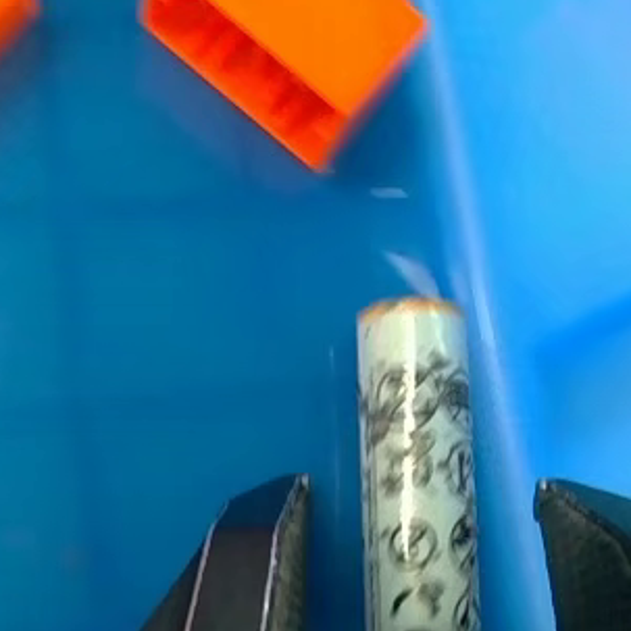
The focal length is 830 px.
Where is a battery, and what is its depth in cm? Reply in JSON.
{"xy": [419, 498], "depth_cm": 9.5}
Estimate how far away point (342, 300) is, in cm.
10.8
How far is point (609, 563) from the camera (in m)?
0.075
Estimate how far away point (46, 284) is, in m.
0.101
